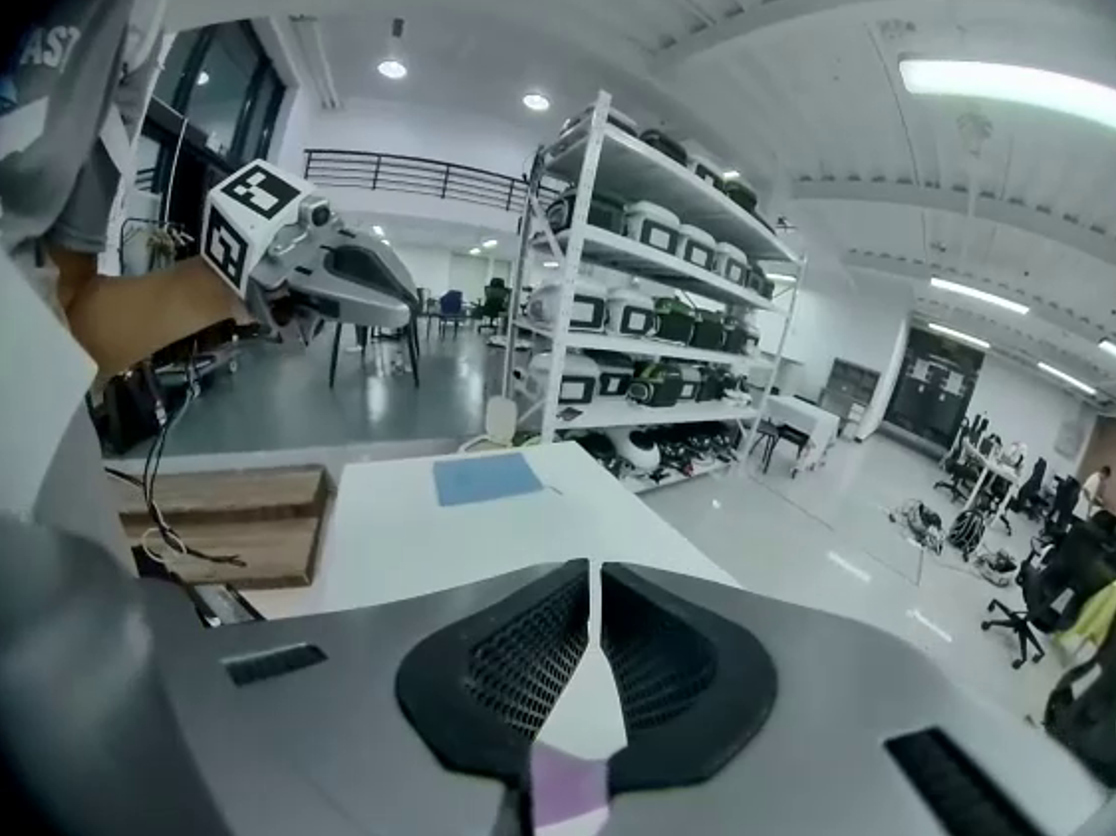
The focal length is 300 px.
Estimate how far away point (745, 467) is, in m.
2.676
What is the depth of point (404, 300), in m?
0.208
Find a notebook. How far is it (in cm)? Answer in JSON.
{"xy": [487, 481], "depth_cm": 61.3}
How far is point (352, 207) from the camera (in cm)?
419.3
